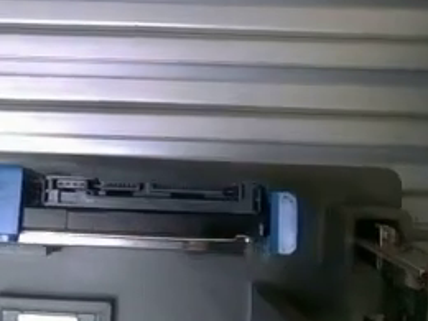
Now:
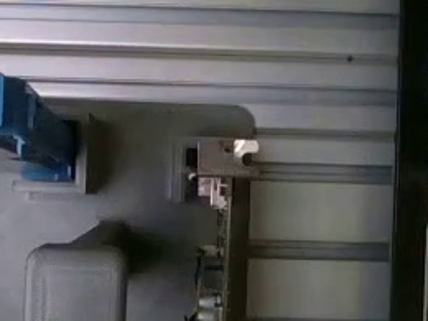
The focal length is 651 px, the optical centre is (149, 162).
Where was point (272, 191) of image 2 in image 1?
hidden
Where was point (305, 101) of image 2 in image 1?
out of view
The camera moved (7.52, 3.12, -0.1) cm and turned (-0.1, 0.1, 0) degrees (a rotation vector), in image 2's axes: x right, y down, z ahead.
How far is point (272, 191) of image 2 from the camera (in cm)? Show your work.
Match in image 1: hidden, so can't triangulate
Estimated depth ≈ 33.4 cm
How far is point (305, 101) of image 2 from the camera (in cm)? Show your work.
Match in image 1: out of view, so can't triangulate
Estimated depth ≈ 33.6 cm
